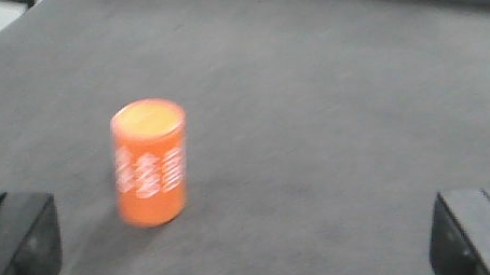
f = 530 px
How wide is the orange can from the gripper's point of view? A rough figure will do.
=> 0.05 meters
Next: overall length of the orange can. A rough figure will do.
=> 0.09 meters
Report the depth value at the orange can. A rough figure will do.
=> 0.36 meters
